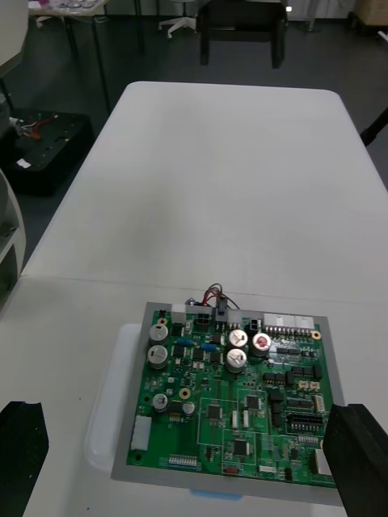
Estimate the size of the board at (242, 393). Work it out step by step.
Physical span ≈ 16.8 cm
Opposite edges: (141, 382), (332, 403)
Span in the image = √((332 - 141)² + (403 - 382)²) = 192 px
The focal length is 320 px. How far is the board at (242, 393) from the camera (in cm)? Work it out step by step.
Distance = focal length × physical span / span in the image = 320 × 16.8 / 192 = 28.0 cm
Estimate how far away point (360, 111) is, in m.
2.661
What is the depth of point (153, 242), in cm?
59.8
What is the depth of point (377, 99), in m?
2.808
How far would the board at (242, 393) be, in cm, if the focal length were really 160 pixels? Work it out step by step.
Distance = focal length × physical span / span in the image = 160 × 16.8 / 192 = 14.0 cm
